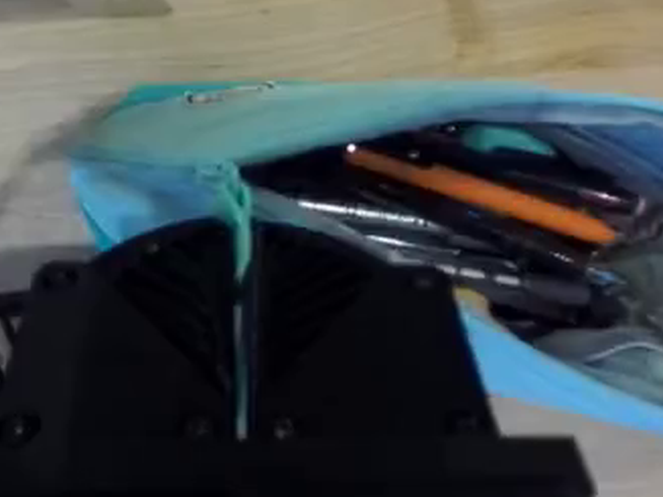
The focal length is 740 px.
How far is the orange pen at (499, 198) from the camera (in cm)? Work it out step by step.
True size ~ 10.3 cm
Edges: (359, 154), (614, 235)
Apparent size = sqrt((614 - 359)**2 + (235 - 154)**2) = 268 px
Distance = focal length * true size / apparent size = 740 * 10.3 / 268 = 28.4 cm
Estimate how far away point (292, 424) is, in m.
0.112
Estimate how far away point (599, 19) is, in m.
0.328
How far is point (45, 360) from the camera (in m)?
0.124
